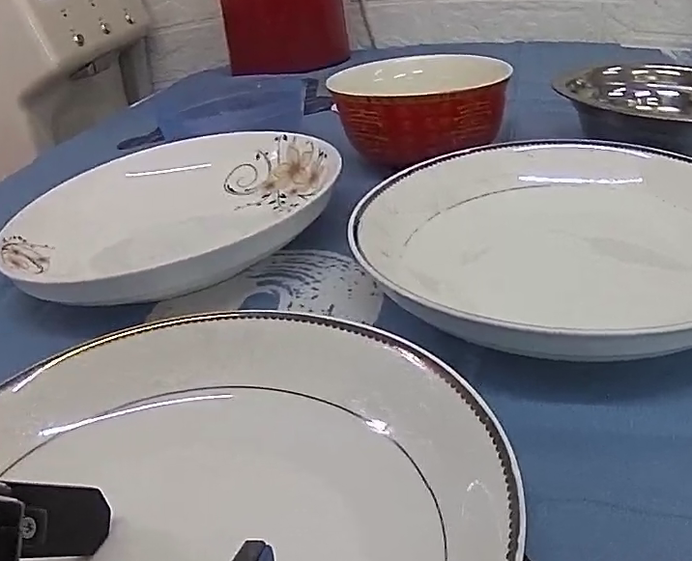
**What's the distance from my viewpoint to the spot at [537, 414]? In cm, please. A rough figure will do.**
21cm.

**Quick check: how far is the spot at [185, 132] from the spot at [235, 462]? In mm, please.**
325mm.

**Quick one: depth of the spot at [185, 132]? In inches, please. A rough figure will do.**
18in.

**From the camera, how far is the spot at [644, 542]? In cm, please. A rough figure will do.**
16cm.

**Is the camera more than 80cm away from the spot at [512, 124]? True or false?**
False.

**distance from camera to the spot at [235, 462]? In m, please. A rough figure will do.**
0.18m.

